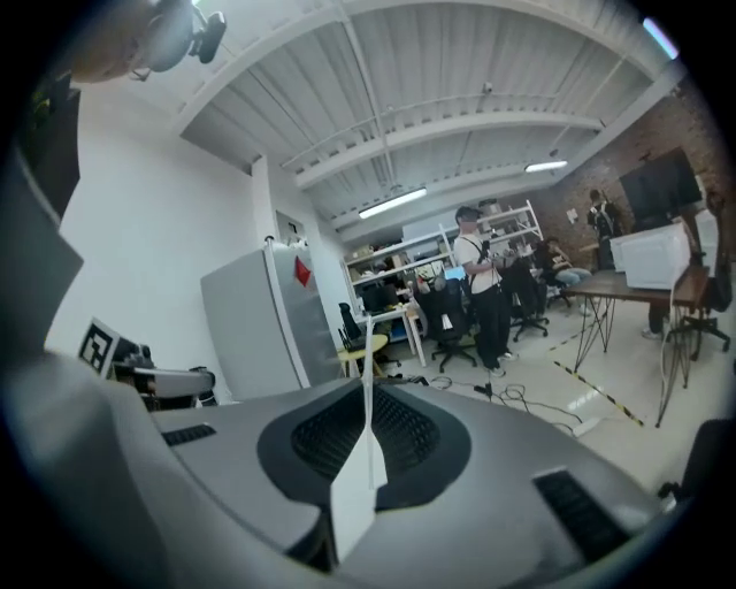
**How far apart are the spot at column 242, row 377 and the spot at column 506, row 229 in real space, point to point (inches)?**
Estimated: 169.7 in.

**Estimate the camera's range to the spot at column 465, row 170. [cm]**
Somewhere near 263.1 cm.

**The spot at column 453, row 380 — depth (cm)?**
156.1 cm or so.

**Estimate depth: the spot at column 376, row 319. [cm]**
Somewhere near 268.1 cm.

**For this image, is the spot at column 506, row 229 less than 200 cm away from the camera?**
No.

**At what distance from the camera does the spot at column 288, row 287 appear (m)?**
Close to 0.786 m.

